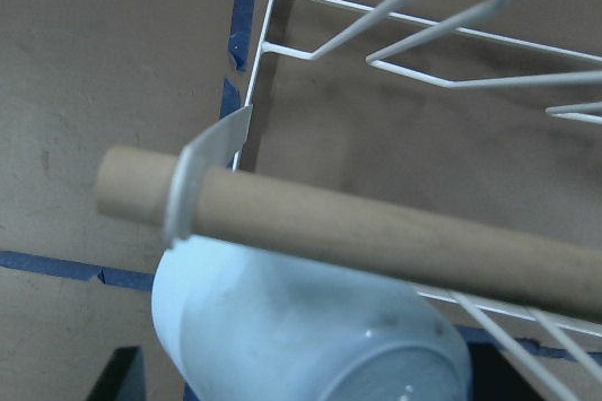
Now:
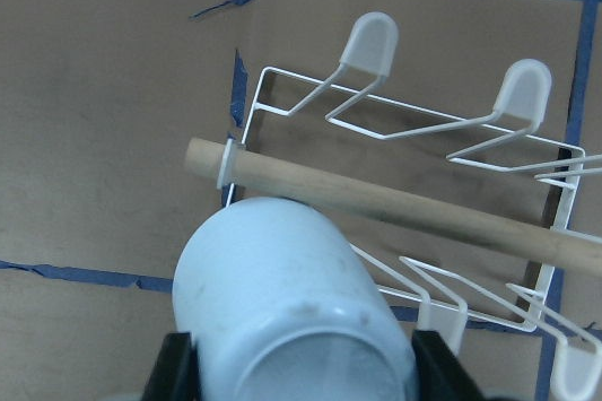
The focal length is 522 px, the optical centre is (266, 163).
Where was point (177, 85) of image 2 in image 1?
[154, 6]
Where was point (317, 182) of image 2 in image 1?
[367, 223]
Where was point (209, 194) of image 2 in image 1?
hidden
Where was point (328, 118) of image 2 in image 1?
[371, 60]
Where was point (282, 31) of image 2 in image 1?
out of view
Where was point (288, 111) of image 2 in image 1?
[312, 53]
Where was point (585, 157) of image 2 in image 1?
out of view
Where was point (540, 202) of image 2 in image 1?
out of view
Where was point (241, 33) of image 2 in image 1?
out of view
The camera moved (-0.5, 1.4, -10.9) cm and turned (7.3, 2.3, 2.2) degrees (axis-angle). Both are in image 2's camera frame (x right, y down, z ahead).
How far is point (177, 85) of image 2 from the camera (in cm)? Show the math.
Same point in image 1: (154, 6)
Lens distortion: small
With the camera's turn undone = (154, 6) rotated by (-7.3, -2.3, -2.2) degrees = (131, 80)
Shift in x = 131 − 177 = -46 px
Pixels from centre = 131 − 266 = -135 px
Depth = (focal length × move right − pixels from centre × move ahead) / shift = (522 × (-0.5) − (-135) × (-10.9)) / (-46) = (-261 − 1471.5) / (-46) = -1732.5 / (-46) = 37.7 cm
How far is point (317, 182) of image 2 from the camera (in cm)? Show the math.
Same point in image 1: (367, 223)
Lens distortion: small
With the camera's turn undone = (367, 223) rotated by (-7.3, -2.3, -2.2) degrees = (351, 287)
Shift in y = 287 − 182 = 105 px
Pixels from centre = 287 − 163 = 124 px
Depth = (focal length × move down − pixels from centre × move ahead) / shift = (522 × 1.4 − 124 × (-10.9)) / 105 = (730.8 − (-1351.6)) / 105 = 2082.4 / 105 = 19.8 cm
